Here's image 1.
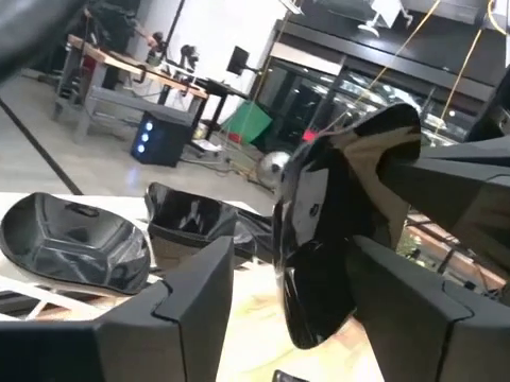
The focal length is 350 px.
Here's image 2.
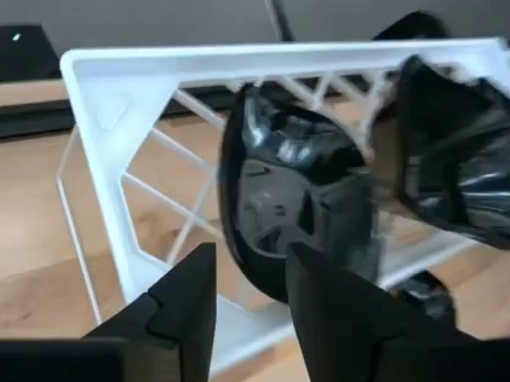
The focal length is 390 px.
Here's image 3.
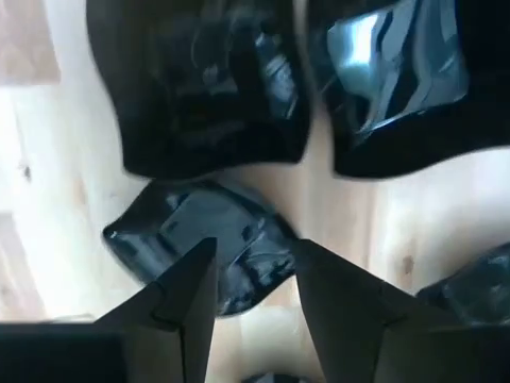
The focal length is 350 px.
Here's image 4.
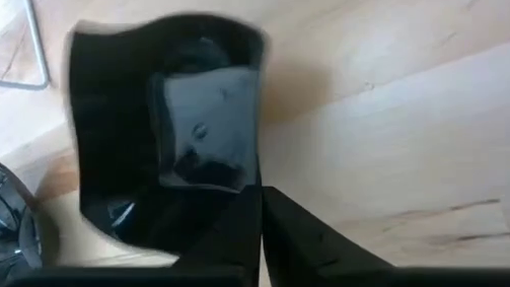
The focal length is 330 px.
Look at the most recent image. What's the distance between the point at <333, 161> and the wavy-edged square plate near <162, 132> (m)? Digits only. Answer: 0.07
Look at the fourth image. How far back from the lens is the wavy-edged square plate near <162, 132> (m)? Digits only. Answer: 0.12
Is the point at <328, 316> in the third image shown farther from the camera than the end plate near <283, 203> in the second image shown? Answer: no
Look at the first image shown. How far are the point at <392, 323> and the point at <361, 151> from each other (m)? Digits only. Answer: 0.07
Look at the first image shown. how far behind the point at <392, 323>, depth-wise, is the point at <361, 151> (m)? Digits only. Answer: 0.05
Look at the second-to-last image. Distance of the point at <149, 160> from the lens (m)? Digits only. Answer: 0.17
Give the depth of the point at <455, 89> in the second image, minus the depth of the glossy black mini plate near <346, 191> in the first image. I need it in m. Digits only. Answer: 0.11
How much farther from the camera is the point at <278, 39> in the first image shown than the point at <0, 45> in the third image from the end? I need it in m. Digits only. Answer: 4.18
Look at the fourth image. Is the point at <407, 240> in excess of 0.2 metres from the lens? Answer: no
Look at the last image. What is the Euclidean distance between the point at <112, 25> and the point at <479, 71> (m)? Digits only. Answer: 0.17
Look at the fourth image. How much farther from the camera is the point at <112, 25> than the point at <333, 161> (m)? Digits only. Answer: 0.05
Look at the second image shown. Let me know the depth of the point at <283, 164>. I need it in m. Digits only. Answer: 0.18
